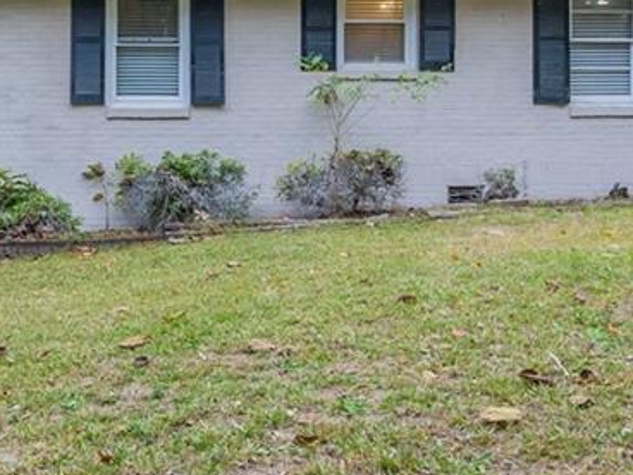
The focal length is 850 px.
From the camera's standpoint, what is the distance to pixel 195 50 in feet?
28.7

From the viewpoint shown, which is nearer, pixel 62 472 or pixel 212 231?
pixel 62 472

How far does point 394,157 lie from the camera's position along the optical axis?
30.4 ft

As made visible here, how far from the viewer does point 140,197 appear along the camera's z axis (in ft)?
28.0

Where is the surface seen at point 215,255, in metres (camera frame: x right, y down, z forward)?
(-0.80, 0.13, 6.63)

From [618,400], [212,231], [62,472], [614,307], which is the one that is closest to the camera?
[62,472]

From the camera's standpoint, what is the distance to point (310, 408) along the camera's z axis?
130 inches

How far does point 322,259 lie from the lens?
6.21 meters

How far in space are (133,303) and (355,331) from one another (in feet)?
4.88

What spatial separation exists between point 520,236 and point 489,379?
3649 mm

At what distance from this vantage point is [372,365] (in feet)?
12.3

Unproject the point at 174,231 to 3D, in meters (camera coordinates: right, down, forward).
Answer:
(-1.39, -0.07, 8.14)

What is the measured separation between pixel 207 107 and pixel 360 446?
633 centimetres

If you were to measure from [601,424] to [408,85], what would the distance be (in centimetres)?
653

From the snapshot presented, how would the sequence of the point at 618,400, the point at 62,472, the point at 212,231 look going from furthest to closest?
the point at 212,231
the point at 618,400
the point at 62,472

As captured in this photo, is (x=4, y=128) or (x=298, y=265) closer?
(x=298, y=265)

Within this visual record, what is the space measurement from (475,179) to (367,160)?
130 centimetres

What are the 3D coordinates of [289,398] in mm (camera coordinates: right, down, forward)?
(-123, 605, 3388)

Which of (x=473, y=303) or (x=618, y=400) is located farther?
(x=473, y=303)

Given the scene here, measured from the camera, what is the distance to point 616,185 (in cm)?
995

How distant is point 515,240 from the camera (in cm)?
684

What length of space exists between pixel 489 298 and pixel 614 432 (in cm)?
166

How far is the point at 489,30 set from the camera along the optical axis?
9506 mm
